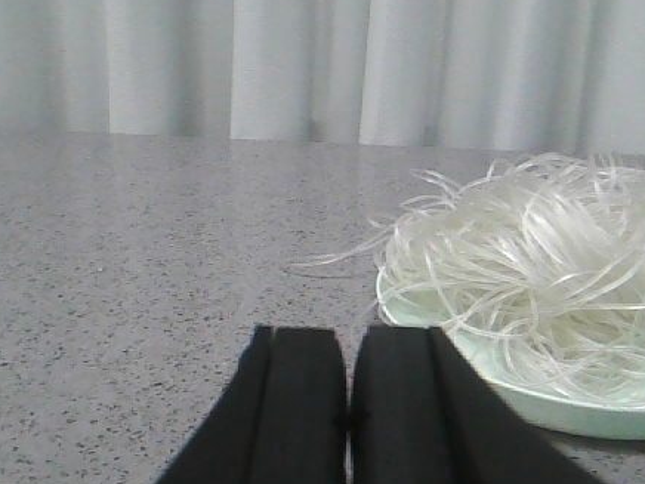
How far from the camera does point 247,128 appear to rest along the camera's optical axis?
0.705m

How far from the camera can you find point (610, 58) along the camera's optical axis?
0.695 m

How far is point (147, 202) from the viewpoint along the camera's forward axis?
521 mm

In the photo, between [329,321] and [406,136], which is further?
[406,136]

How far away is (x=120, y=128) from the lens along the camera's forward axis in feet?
2.320

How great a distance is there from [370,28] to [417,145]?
0.406 feet

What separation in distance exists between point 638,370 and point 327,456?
0.788 feet

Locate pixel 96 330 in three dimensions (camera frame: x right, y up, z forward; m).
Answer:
(-0.105, -0.041, 0.348)

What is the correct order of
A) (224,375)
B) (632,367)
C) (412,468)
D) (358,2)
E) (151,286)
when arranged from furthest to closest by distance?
(358,2), (151,286), (224,375), (632,367), (412,468)

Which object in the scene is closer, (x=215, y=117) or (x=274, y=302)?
(x=274, y=302)

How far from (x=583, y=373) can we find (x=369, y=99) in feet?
1.464

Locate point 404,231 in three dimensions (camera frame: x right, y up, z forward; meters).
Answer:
(0.039, 0.005, 0.339)

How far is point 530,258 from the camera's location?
0.969ft

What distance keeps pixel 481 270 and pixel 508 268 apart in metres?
0.011

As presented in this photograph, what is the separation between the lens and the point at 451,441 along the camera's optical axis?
88 mm

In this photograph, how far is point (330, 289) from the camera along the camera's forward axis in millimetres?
394

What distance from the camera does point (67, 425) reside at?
0.919ft

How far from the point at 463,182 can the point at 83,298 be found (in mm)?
328

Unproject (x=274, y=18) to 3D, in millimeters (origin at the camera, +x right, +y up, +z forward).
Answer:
(-45, 208, 671)

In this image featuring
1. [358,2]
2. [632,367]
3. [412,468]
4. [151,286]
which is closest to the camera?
[412,468]

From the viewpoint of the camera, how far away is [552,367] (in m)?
0.293

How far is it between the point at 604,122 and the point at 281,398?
27.41 inches

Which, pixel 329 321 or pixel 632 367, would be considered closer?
pixel 632 367
